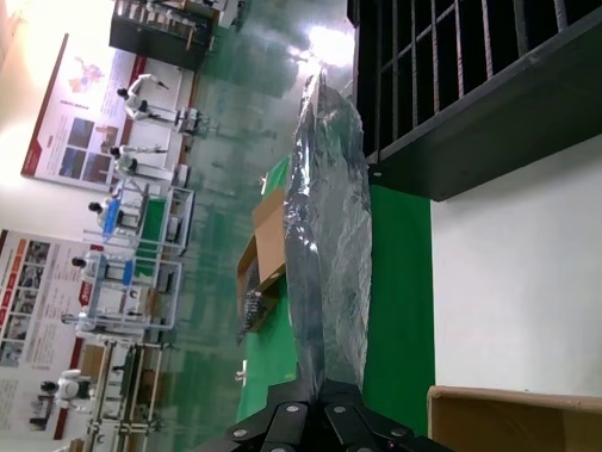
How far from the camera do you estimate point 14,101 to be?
690.5 cm

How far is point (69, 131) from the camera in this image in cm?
714.2

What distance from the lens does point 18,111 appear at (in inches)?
271.62

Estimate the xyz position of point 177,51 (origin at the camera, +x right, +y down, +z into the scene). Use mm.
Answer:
(-2052, -2882, 7575)

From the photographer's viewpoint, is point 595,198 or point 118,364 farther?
point 118,364

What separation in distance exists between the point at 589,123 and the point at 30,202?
7.651 m

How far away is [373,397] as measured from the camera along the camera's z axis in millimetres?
856

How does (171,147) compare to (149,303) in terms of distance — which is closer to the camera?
(149,303)

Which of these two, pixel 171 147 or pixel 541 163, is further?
pixel 171 147

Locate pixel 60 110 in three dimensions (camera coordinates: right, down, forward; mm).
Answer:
(-3765, -1808, 7134)

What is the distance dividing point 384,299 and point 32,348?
7086mm

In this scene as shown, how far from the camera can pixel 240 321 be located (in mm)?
1330

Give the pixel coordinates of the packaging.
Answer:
(328, 246)

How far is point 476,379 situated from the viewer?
554 millimetres

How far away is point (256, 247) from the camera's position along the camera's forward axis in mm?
1305

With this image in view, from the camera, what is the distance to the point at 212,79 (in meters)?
7.262

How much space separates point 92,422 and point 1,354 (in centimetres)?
188.0

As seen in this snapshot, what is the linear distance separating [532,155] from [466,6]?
0.595 ft
